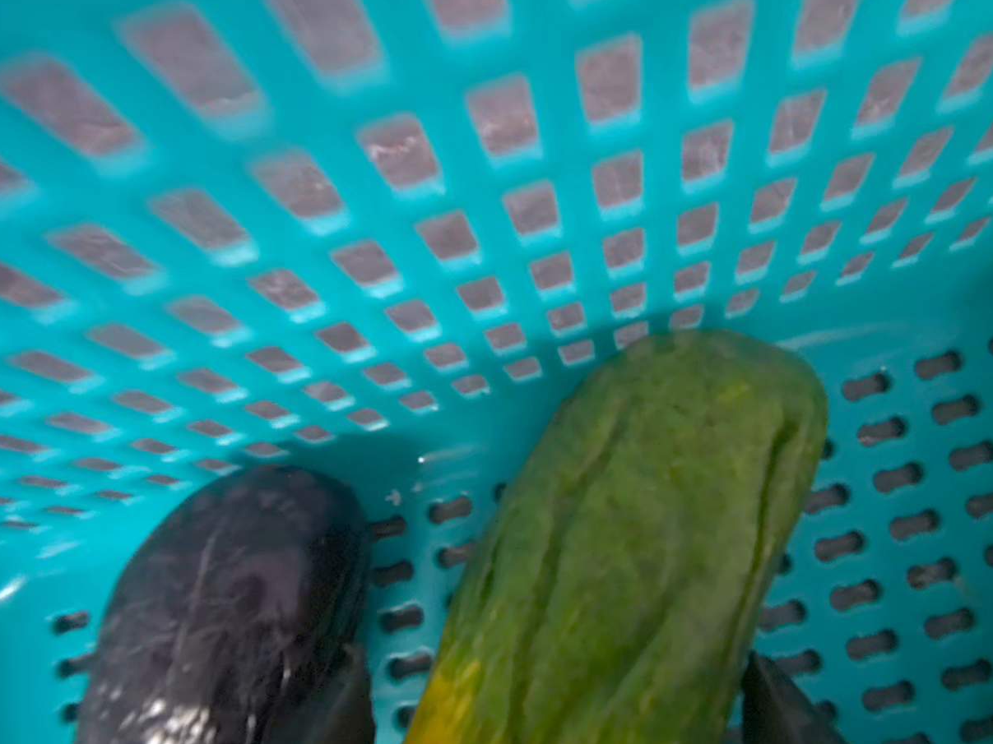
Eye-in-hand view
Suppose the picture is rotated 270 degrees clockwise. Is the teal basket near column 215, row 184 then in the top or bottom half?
Bottom.

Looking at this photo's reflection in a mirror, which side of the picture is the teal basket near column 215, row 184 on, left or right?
Right.

